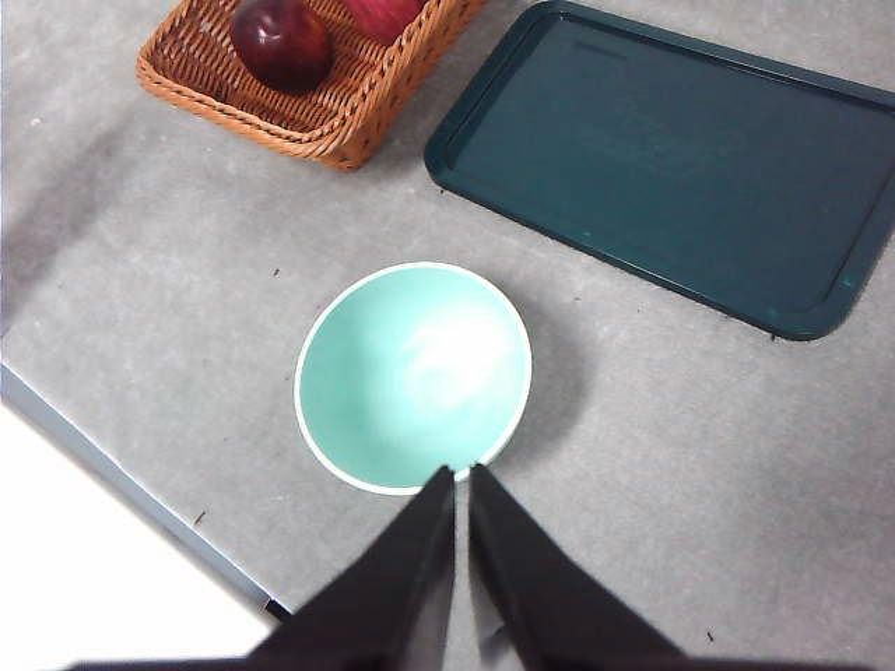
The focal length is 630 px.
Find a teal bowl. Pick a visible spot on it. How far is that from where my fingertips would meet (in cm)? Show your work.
Where the fingertips would meet: pixel (463, 485), depth ≈ 12.3 cm
Teal bowl: pixel (414, 371), depth ≈ 36.9 cm
Forward = object depth - fingertip depth = 36.9 - 12.3 = 24.6 cm
Right of the fingertips ≈ -2.7 cm
Down from the fingertips ≈ -0.8 cm
Total distance = √(forward² + right² + down²) = √(24.6² + (-2.7)² + (-0.8)²) = 24.8 cm
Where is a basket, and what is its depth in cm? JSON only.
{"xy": [333, 125], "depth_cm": 37.3}
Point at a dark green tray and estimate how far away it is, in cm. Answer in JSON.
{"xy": [722, 174], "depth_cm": 36.9}
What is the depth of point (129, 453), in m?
0.39
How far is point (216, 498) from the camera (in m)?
0.37
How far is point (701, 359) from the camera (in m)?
0.33
